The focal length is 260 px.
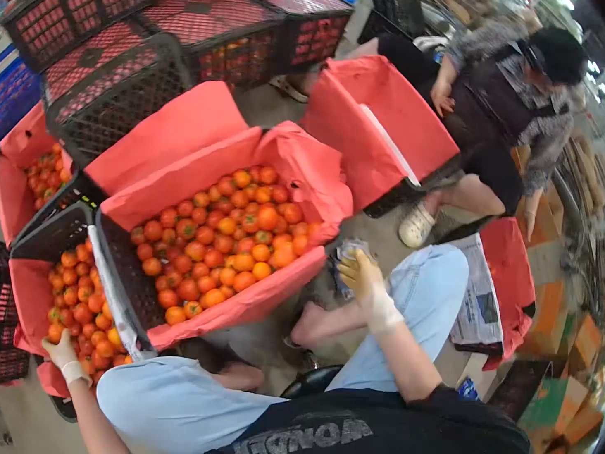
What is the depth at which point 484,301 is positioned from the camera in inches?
25.82

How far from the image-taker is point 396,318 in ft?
1.35

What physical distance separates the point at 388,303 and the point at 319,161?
0.38 m

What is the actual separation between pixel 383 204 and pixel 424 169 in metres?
0.28

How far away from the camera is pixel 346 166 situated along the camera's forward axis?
2.691 ft

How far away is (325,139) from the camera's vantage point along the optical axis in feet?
2.78

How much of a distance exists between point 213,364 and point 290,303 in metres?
0.30

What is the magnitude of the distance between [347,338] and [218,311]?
1.571 feet

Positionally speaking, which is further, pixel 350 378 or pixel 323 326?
pixel 323 326

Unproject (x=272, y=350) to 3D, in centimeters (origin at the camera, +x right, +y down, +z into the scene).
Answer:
(-8.6, 38.8, 73.5)

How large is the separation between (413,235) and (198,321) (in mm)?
737

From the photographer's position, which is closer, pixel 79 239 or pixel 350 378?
pixel 350 378

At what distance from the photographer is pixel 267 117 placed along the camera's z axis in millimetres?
1018

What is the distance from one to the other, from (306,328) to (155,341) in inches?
14.72

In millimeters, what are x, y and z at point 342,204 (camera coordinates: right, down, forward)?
(112, -62, 711)

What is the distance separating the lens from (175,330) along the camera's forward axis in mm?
412

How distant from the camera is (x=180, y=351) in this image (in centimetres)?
60.5

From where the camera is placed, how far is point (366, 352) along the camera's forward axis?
1.618 ft

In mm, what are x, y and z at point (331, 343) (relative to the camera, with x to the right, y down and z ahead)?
(100, 367, 751)

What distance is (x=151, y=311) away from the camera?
50.6 centimetres
